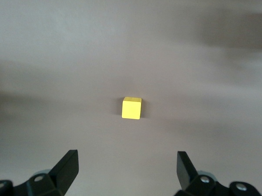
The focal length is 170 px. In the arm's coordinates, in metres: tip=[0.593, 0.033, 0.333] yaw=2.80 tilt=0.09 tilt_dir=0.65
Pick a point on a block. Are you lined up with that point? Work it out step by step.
Block: at (131, 107)
Going straight down, the gripper lands at: (140, 92)
Offset right in the picture ≈ -0.022 m
Offset up in the picture ≈ -0.032 m
Picture right, in the arm's axes = (cos(yaw), sin(yaw)) = (cos(2.80), sin(2.80)) = (-0.942, 0.335)
Picture up, in the arm's axes = (-sin(yaw), cos(yaw)) = (-0.335, -0.942)
Move = offset right × picture right + offset up × picture up = -0.022 × (-0.942, 0.335) + (-0.032) × (-0.335, -0.942) = (0.031, 0.023) m
Target = tip + move = (0.593, 0.033) + (0.031, 0.023) = (0.624, 0.056) m
Distance to move = √(0.031² + 0.023²) = 0.039 m
Lined up (within 0.02 m)? 0.039 ≥ 0.02, so no
